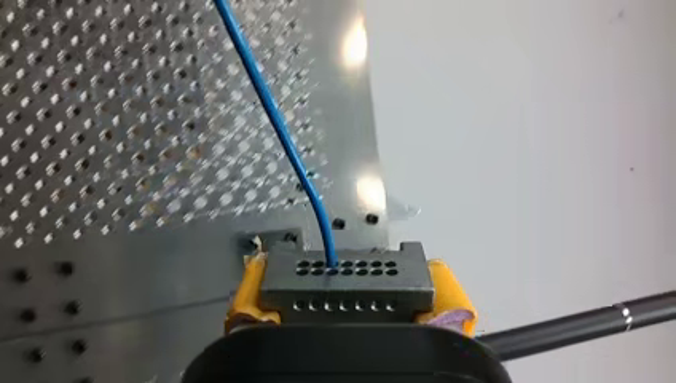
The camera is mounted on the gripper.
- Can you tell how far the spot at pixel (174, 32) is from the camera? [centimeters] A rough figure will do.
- 37 cm.
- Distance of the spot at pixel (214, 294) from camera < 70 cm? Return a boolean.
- true
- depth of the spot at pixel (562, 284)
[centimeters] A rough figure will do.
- 49 cm or so.
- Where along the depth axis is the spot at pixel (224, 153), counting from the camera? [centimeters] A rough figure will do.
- The depth is 38 cm.
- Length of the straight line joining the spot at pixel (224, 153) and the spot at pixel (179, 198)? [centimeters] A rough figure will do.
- roughly 5 cm
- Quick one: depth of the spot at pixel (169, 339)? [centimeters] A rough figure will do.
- I'd say 38 cm.
